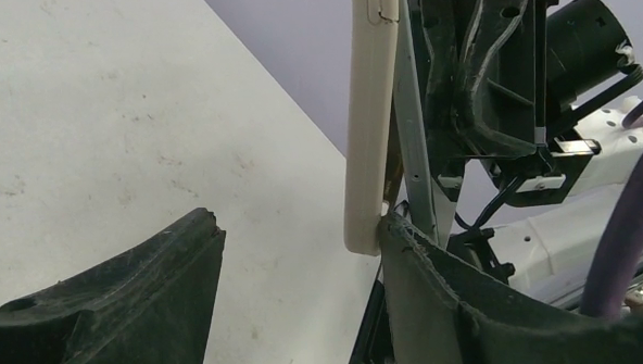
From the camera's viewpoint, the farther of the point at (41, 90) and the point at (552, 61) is the point at (41, 90).
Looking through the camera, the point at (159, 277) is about 0.093 meters away.
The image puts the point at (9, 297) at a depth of 0.272 meters.
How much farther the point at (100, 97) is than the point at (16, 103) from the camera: 0.077 meters.
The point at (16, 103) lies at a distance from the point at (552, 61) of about 0.386 meters.
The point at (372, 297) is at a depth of 0.572 meters.
